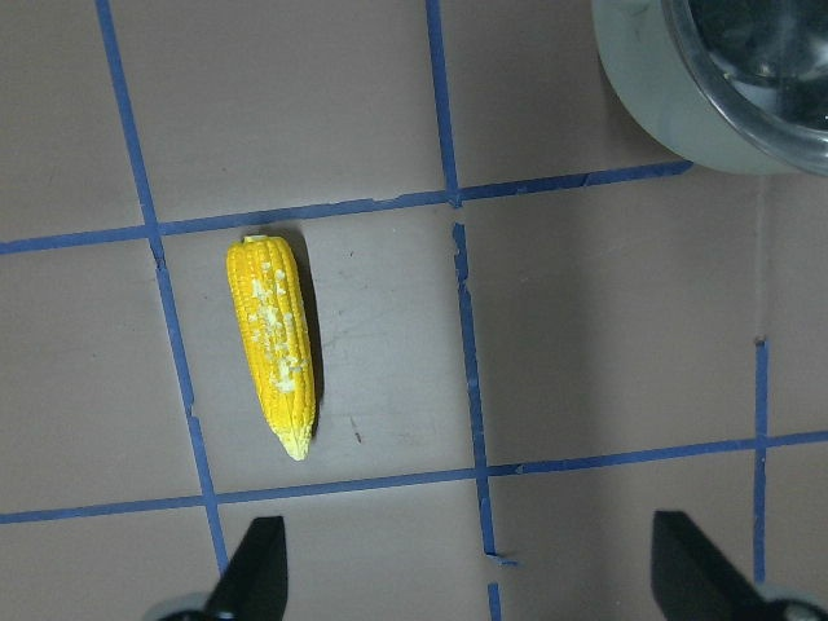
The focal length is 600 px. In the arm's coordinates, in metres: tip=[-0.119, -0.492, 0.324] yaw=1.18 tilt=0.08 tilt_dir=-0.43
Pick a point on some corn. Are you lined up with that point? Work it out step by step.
Corn: at (263, 277)
Where the gripper would land: (436, 307)
Offset right in the image ≈ -0.125 m
Offset up in the image ≈ 0.033 m
Image right, in the arm's axes = (cos(yaw), sin(yaw)) = (cos(1.18), sin(1.18)) = (0.381, 0.925)
Image up, in the arm's axes = (-sin(yaw), cos(yaw)) = (-0.925, 0.381)
Move = offset right · image right + offset up · image up = -0.125 · (0.381, 0.925) + 0.033 · (-0.925, 0.381) = (-0.078, -0.103) m
Goal = tip + move = (-0.119, -0.492) + (-0.078, -0.103) = (-0.197, -0.595) m
Distance to move = √((-0.078)² + (-0.103)²) = 0.129 m
Lined up (within 0.02 m)? 0.129 ≥ 0.02, so no
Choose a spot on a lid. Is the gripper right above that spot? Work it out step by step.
Lid: at (754, 54)
Where the gripper would land: (436, 307)
Offset right in the image ≈ 0.215 m
Offset up in the image ≈ 0.177 m
Image right, in the arm's axes = (cos(yaw), sin(yaw)) = (cos(1.18), sin(1.18)) = (0.381, 0.925)
Image up, in the arm's axes = (-sin(yaw), cos(yaw)) = (-0.925, 0.381)
Move = offset right · image right + offset up · image up = 0.215 · (0.381, 0.925) + 0.177 · (-0.925, 0.381) = (-0.082, 0.266) m
Goal = tip + move = (-0.119, -0.492) + (-0.082, 0.266) = (-0.201, -0.226) m
Distance to move = √((-0.082)² + 0.266²) = 0.278 m
Lined up (within 0.02 m)? 0.278 ≥ 0.02, so no
